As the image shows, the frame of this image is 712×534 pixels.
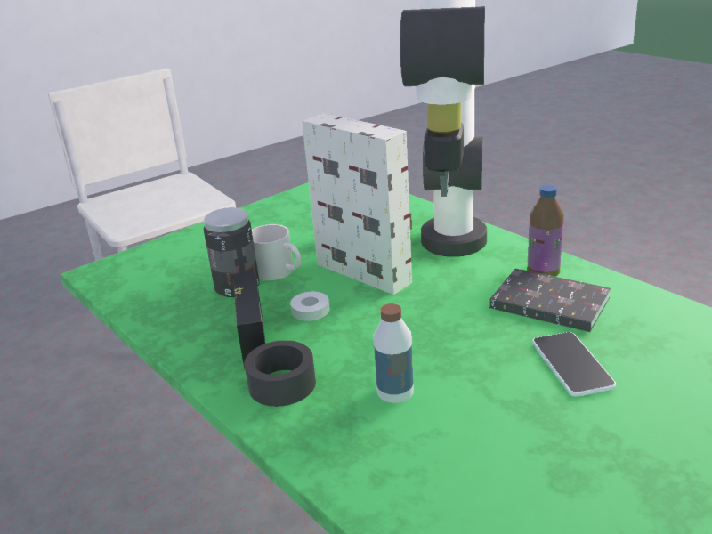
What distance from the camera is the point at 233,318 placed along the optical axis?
1350mm

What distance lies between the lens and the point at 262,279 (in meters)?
1.467

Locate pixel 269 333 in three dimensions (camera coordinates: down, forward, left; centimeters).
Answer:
(11.5, 129.8, 15.1)

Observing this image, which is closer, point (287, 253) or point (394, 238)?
point (394, 238)

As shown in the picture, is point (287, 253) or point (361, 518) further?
point (287, 253)

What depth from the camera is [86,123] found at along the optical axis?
2534 mm

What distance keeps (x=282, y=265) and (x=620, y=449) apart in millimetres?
722

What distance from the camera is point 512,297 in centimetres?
130.8

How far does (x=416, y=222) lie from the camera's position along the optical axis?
1646 millimetres

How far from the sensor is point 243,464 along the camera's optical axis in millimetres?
2073

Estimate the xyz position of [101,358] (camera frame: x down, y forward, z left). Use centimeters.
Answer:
(31.6, 258.1, 88.2)

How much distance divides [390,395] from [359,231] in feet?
1.233

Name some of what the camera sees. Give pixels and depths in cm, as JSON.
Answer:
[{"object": "bottle", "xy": [546, 233], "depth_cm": 135.1}, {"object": "book", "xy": [551, 299], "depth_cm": 129.4}, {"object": "jar", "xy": [229, 247], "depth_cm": 135.8}]

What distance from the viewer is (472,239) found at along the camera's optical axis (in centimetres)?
148.3

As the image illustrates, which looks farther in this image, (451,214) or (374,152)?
(451,214)

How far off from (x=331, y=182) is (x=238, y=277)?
0.806 ft

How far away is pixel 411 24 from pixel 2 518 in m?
1.700

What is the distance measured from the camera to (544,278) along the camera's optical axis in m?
1.359
